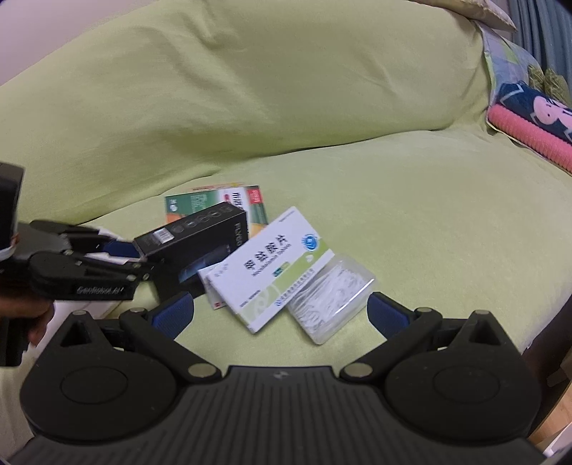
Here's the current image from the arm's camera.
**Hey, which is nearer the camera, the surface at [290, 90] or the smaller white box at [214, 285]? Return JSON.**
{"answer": "smaller white box at [214, 285]"}

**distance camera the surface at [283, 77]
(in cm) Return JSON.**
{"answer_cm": 54.6}

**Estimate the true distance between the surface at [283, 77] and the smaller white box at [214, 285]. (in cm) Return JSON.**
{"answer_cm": 51.1}

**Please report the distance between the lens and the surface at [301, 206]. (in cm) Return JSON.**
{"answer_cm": 44.0}

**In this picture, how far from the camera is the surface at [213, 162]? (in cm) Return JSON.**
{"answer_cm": 62.4}

